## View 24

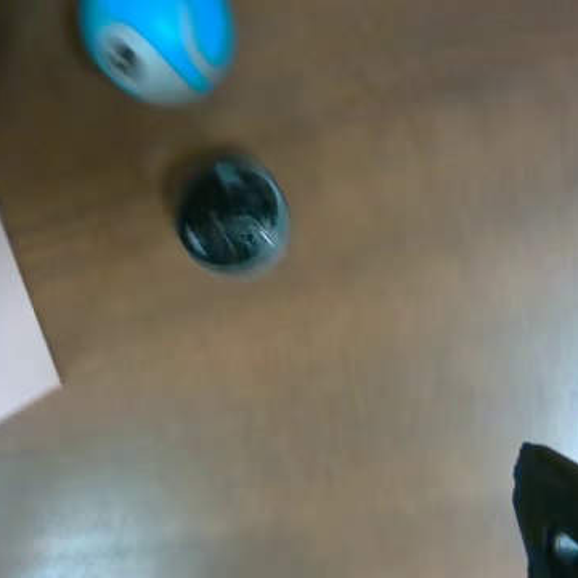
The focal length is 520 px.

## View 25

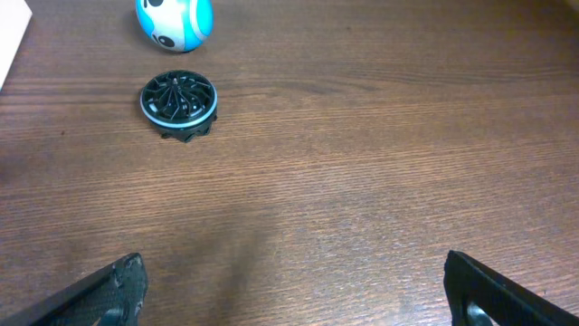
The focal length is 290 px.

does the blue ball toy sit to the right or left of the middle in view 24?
left
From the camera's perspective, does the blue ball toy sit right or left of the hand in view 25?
left
